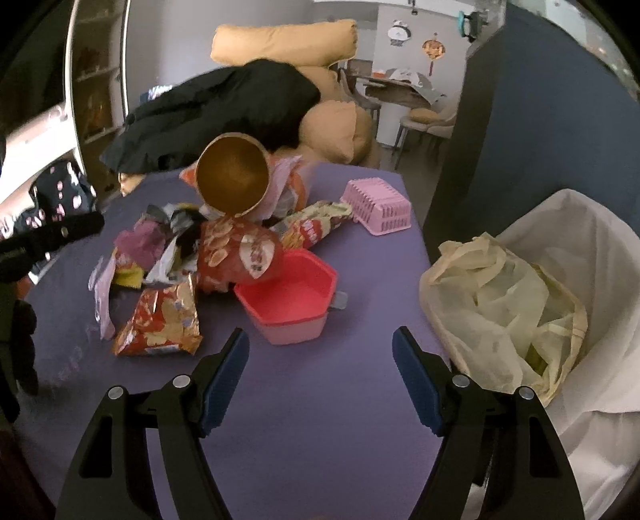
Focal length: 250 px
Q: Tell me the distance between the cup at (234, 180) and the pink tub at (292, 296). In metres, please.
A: 0.118 m
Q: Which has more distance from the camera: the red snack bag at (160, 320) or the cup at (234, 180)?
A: The cup
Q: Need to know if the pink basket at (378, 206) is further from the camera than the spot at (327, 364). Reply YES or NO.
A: YES
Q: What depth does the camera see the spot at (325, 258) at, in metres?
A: 0.232 m
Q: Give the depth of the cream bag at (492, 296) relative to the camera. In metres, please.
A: 0.239 m
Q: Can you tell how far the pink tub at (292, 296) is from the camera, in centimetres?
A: 18.7 cm
